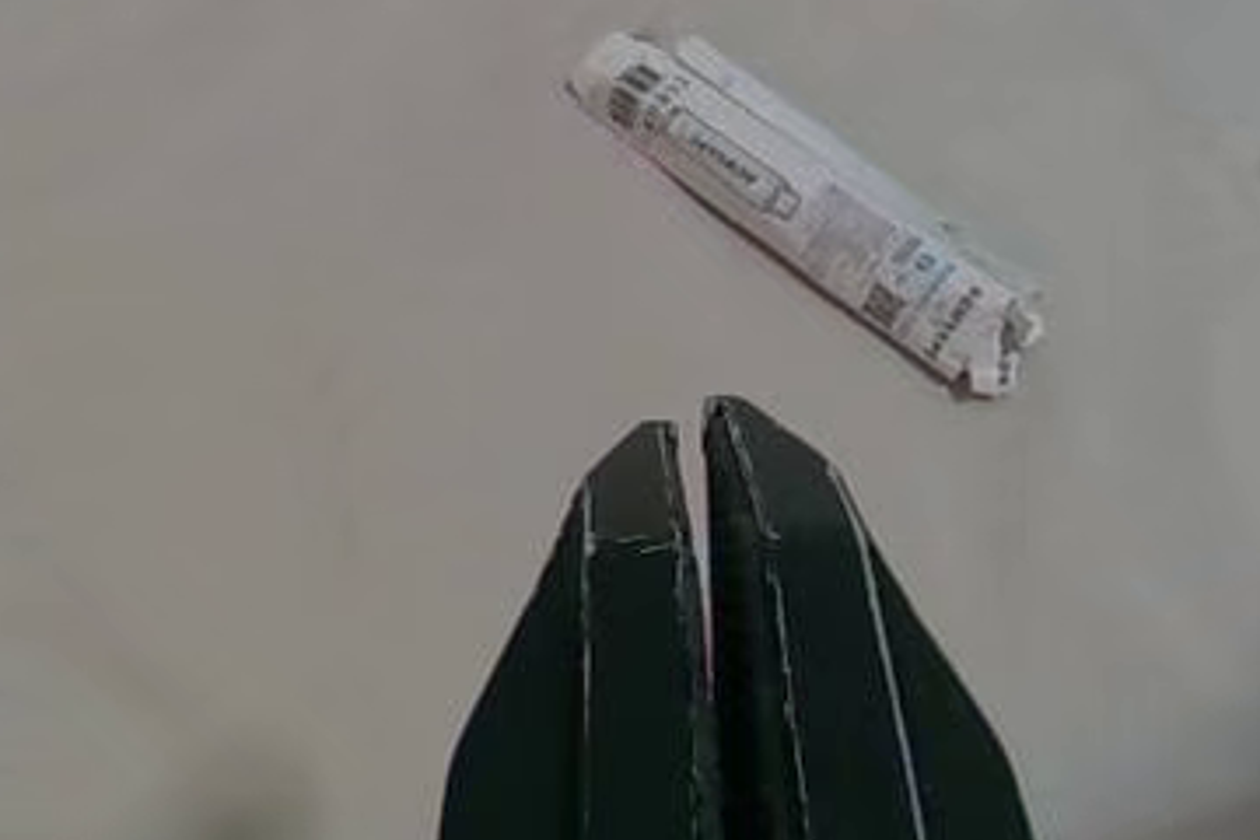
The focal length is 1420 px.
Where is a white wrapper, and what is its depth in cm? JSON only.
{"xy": [684, 103], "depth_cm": 39.5}
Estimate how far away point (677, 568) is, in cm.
8.7
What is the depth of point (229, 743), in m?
0.308
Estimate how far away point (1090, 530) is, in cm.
32.8
